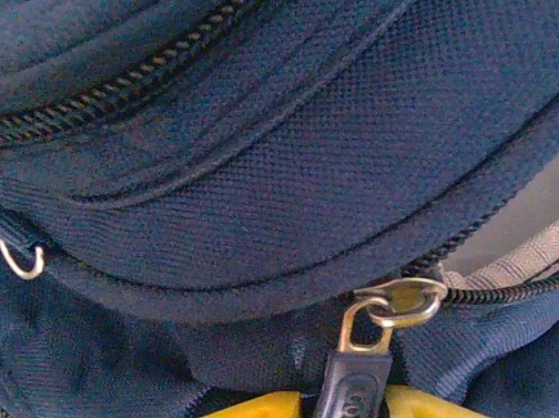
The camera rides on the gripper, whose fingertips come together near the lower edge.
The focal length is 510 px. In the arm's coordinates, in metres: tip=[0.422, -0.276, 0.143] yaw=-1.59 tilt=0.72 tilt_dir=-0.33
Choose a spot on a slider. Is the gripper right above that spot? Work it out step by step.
Slider: pixel (398, 301)
Spot straight below the gripper: (335, 414)
Gap right in the picture ~ 0.006 m
Gap up in the picture ~ 0.019 m
Picture right, in the arm's axes = (cos(yaw), sin(yaw)) = (cos(-1.59), sin(-1.59)) = (-0.019, -1.000)
Picture up, in the arm's axes = (-sin(yaw), cos(yaw)) = (1.000, -0.019)
Move = gap right * picture right + gap up * picture up = 0.006 * (-0.019, -1.000) + 0.019 * (1.000, -0.019) = (0.019, -0.006) m
New position = tip + move = (0.422, -0.276) + (0.019, -0.006) = (0.441, -0.282) m
Distance to move = sqrt(0.019**2 + (-0.006)**2) = 0.01992 m
Lined up (within 0.02 m)? 0.01992 < 0.02, so yes
